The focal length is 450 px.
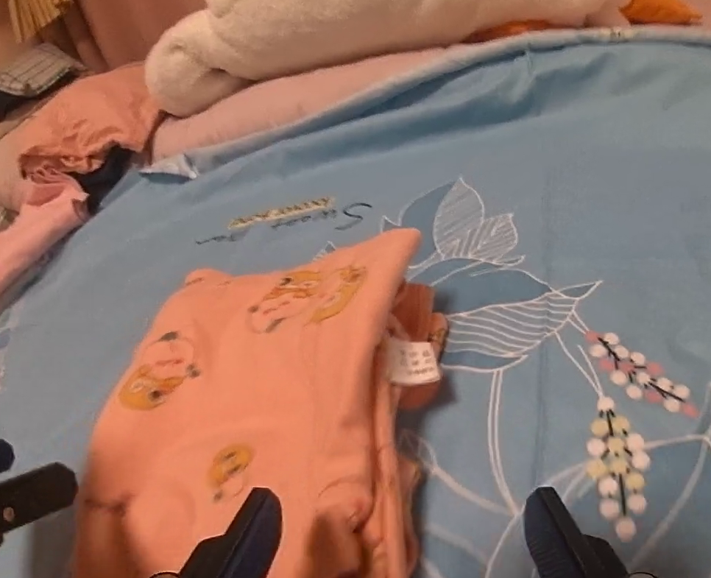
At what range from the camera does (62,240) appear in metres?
0.57

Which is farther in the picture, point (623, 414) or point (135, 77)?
point (135, 77)

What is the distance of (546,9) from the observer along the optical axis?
0.38 metres

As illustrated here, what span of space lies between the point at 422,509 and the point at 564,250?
0.17 meters

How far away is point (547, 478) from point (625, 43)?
385 mm

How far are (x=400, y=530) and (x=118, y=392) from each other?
17.2 centimetres

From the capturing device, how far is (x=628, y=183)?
0.886ft

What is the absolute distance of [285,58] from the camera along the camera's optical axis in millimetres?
480

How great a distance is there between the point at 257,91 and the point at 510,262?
0.41m

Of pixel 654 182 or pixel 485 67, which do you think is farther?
pixel 485 67

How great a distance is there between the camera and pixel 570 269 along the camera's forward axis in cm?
22.8

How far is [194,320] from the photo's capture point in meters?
0.25

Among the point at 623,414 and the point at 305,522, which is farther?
the point at 623,414

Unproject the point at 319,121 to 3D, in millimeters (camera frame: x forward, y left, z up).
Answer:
(423, 37, 166)

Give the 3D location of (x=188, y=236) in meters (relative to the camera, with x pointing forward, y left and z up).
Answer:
(0.433, 0.168, 0.057)

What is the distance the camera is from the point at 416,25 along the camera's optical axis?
419 millimetres

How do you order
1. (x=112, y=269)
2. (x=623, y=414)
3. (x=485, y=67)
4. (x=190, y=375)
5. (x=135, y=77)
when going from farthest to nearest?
(x=135, y=77), (x=112, y=269), (x=485, y=67), (x=190, y=375), (x=623, y=414)

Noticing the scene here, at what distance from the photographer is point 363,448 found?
151 mm

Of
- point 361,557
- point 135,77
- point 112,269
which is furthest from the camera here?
point 135,77

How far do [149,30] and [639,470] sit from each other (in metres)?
1.63

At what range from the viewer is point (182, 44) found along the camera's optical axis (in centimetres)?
49.9

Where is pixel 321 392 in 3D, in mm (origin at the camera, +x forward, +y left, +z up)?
(174, 14, -40)

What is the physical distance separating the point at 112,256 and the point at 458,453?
0.46m
